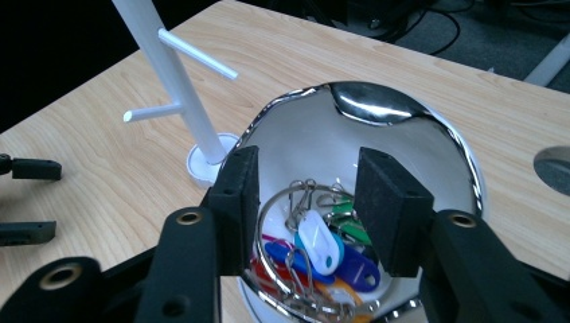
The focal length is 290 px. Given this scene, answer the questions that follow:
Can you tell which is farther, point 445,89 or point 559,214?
point 445,89

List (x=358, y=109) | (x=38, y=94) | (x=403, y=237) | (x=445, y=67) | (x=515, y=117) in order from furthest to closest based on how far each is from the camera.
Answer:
(x=38, y=94), (x=445, y=67), (x=515, y=117), (x=358, y=109), (x=403, y=237)

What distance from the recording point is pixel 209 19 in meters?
0.49

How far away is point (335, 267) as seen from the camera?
164 millimetres

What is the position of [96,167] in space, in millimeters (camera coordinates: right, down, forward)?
(-210, 7, 323)

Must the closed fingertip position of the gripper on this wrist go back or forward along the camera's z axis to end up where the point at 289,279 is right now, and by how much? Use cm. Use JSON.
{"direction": "forward", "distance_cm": 4.2}

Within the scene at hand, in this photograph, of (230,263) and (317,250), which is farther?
(317,250)

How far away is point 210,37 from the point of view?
1.488 ft

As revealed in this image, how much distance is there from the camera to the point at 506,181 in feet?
0.73

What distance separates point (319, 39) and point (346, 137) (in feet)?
0.78

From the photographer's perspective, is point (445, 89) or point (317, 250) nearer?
point (317, 250)

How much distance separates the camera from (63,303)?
0.160 feet

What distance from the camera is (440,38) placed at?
135.5cm

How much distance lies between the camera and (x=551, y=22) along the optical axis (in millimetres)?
1273

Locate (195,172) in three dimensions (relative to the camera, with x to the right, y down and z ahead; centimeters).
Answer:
(-8.2, 1.1, 27.1)

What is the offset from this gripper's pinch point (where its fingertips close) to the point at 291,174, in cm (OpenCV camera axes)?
(-0.4, 0.2, 8.9)

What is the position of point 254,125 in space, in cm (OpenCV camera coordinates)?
(-1.8, -2.1, 17.6)

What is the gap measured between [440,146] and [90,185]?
1.080 feet

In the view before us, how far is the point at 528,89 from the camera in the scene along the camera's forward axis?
0.892 feet

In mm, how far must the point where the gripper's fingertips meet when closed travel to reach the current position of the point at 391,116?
49

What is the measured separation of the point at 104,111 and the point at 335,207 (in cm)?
34.9

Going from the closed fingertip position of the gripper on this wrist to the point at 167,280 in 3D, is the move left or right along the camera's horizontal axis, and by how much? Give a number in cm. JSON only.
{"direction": "left", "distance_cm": 3.0}

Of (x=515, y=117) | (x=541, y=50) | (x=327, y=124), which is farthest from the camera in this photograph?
(x=541, y=50)

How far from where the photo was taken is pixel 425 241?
0.243 ft

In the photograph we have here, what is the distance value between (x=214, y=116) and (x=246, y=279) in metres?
0.23

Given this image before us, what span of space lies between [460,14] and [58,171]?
1.74m

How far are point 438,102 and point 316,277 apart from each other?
0.21 meters
